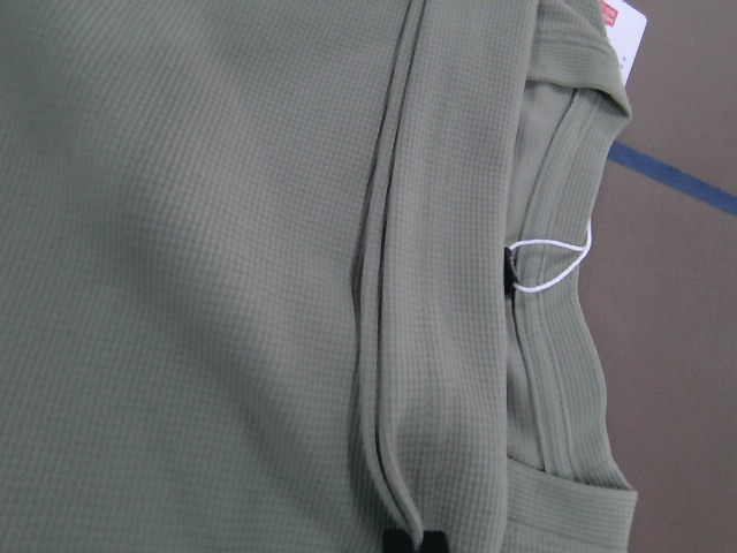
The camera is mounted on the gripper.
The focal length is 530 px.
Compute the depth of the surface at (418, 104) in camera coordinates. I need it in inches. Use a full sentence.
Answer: The range from the camera to the surface at (418, 104) is 7.7 in.
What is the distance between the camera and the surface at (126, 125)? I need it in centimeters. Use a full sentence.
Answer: From where the picture was taken, the surface at (126, 125) is about 15.5 cm away.
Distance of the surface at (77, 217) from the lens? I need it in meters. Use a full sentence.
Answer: Looking through the camera, the surface at (77, 217) is about 0.151 m away.
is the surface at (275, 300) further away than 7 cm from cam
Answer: yes
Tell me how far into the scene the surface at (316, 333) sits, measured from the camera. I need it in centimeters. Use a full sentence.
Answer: The surface at (316, 333) appears at a camera distance of 16.3 cm.
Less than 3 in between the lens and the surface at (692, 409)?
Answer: no
